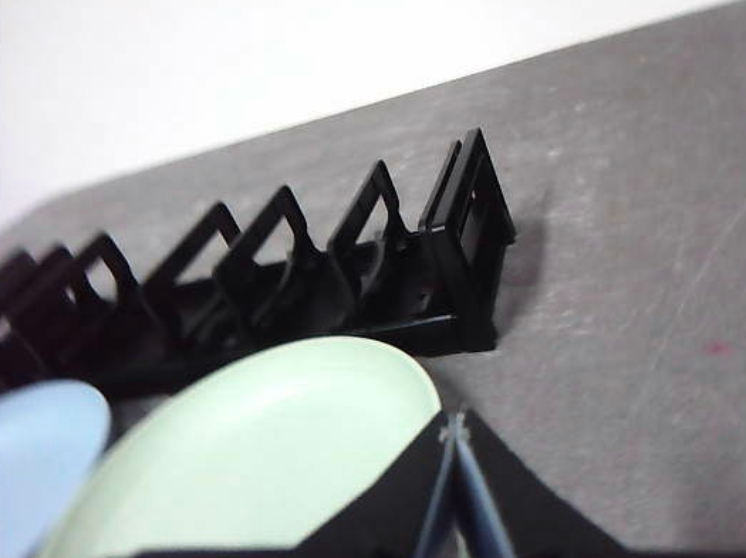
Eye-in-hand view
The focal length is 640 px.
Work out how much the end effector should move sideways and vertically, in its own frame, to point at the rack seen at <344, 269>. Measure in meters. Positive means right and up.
-0.060, -0.035
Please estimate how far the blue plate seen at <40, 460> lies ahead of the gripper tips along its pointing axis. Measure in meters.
0.238
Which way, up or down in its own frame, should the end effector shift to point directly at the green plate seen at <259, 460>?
down
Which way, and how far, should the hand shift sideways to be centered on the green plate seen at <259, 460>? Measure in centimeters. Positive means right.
-10.2
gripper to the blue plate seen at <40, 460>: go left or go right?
left
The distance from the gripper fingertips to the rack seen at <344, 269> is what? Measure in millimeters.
230
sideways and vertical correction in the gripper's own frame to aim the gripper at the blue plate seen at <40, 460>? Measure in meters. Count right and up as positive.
-0.262, -0.168
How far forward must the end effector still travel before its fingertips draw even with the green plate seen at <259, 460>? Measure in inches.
6.9
